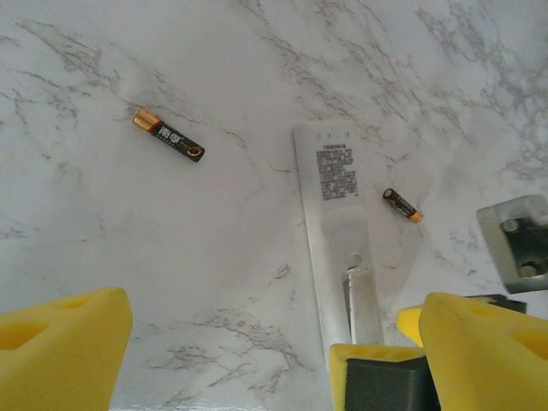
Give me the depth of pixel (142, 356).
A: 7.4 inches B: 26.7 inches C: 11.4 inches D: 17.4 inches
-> A
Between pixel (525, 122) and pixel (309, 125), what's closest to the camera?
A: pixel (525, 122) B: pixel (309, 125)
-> B
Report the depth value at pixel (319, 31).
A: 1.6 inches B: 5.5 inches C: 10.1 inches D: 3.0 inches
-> C
